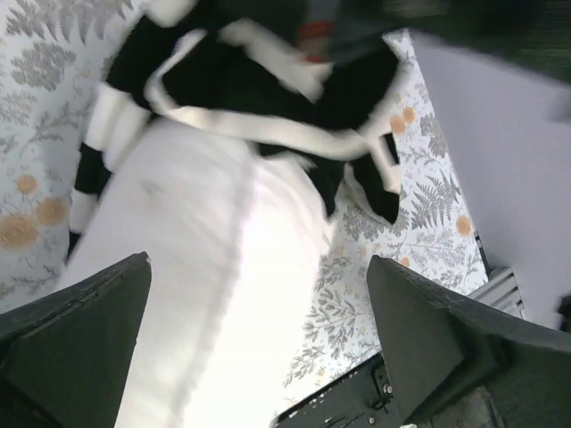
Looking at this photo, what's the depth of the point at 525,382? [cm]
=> Estimated at 6.2 centimeters.
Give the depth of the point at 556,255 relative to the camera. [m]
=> Estimated at 0.737 meters.
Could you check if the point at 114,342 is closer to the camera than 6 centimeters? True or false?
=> False.
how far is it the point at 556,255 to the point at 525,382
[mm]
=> About 823 millimeters.
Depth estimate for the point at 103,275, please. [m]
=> Somewhere near 0.112 meters.
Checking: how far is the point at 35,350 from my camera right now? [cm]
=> I'd say 7.2 centimeters.
